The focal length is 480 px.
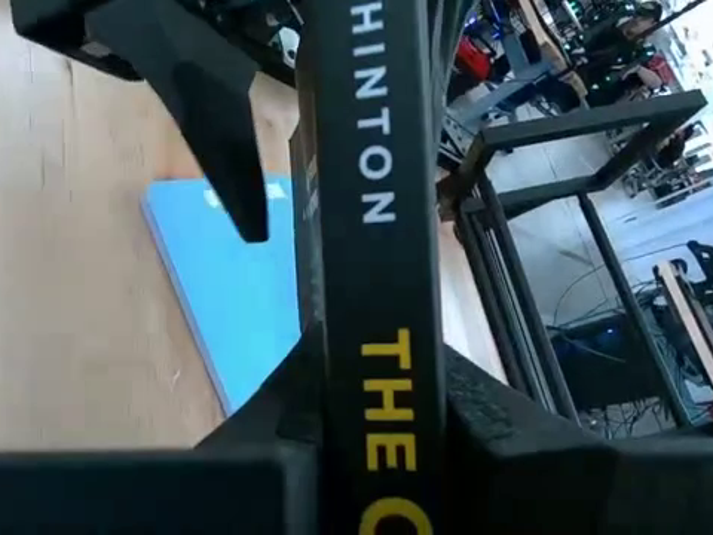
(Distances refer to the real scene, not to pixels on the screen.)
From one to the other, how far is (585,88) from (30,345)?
337.3cm

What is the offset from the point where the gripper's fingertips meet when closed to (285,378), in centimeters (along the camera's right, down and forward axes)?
(-1.4, 0.0, -3.3)

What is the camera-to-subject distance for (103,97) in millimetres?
292

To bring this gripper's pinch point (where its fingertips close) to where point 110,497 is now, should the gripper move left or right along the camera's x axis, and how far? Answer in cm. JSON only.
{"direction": "left", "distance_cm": 2.0}

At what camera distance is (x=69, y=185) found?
25.3 cm

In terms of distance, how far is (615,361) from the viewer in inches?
106.61

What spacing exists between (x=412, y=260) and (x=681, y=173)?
4.895 m

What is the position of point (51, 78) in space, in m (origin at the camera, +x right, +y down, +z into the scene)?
(-0.180, -0.112, 0.269)

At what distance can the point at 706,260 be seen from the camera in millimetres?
2857

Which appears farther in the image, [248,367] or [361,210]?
[248,367]

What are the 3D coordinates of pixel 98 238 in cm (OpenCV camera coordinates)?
(-14.3, -1.6, 25.5)

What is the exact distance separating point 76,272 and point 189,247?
0.240ft

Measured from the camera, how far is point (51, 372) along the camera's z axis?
213 mm

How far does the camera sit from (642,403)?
2653 mm

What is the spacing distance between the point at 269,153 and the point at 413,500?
369 mm

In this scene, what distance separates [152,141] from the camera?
12.17 inches

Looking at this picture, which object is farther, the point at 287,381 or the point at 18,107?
the point at 18,107

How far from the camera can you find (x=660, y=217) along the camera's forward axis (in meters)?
4.080

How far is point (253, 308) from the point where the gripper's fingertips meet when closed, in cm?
22.3

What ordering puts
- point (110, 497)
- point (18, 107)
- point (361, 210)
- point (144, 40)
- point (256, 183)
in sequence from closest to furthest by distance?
1. point (110, 497)
2. point (361, 210)
3. point (144, 40)
4. point (256, 183)
5. point (18, 107)

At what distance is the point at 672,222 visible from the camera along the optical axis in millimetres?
4001

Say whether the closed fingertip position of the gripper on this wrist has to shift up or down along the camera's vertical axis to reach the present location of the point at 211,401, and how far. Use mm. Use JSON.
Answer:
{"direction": "down", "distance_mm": 60}

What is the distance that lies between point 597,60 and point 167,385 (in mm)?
3352

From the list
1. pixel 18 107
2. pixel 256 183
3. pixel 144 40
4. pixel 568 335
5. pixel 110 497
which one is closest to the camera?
pixel 110 497

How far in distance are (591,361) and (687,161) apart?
235.6 cm

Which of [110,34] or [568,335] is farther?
[568,335]

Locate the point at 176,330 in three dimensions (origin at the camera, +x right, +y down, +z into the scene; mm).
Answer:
(-105, 36, 271)
